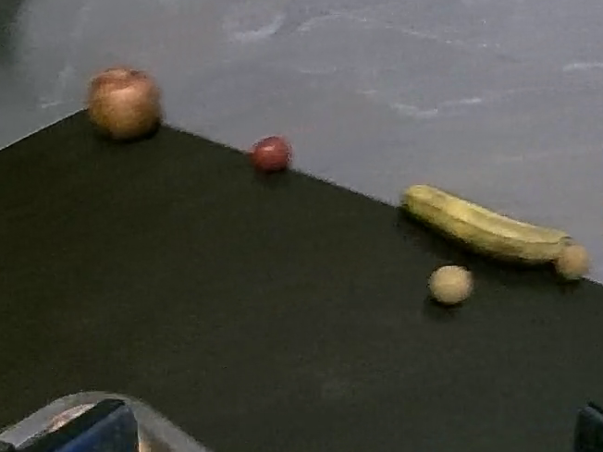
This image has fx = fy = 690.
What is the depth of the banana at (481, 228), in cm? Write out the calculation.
True size: about 12.6 cm
Edges: (402, 201), (558, 255)
Apparent size = sqrt((558 - 402)^2 + (255 - 201)^2) = 165 px
Depth = focal length * true size / apparent size = 690 * 12.6 / 165 = 52.7 cm
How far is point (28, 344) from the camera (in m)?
0.359
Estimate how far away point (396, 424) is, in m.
0.365
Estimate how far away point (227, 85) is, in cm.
56.9
